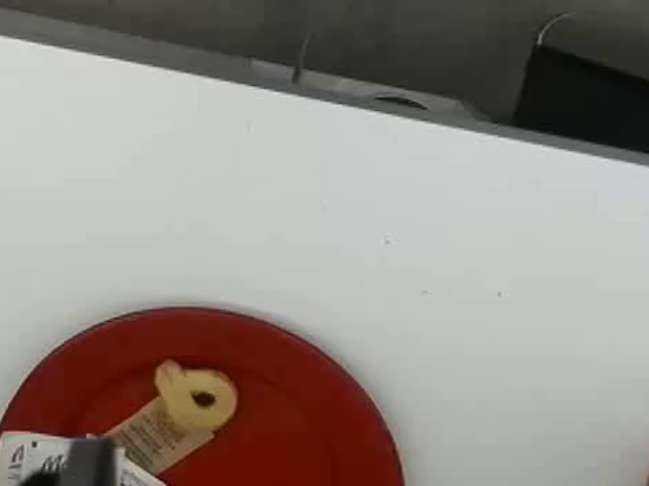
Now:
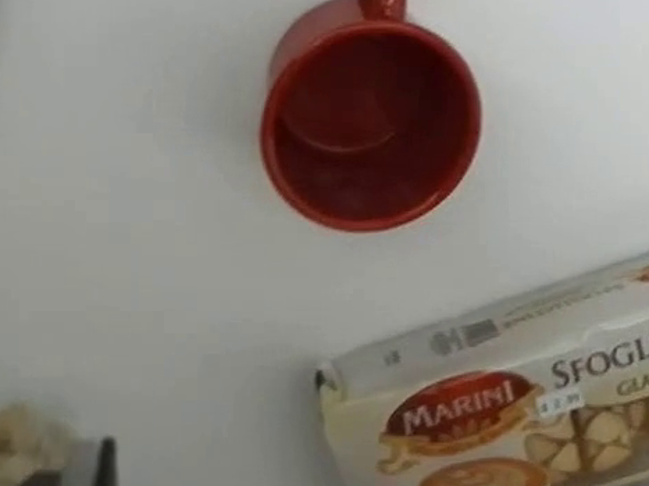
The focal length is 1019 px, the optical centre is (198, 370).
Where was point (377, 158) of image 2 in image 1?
out of view
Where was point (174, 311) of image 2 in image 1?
out of view
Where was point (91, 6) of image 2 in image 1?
[494, 478]
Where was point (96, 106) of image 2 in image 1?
out of view
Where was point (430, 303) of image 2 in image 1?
out of view
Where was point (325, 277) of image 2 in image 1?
out of view
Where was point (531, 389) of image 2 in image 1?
out of view
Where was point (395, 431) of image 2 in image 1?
out of view
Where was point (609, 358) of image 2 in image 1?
out of view
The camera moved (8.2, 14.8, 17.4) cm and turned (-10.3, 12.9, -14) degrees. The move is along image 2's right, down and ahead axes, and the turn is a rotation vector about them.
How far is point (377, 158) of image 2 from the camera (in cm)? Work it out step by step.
In image 1: out of view, so can't triangulate
Depth ≈ 50.1 cm
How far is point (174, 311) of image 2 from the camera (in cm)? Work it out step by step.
In image 1: out of view, so can't triangulate
Depth ≈ 56.2 cm
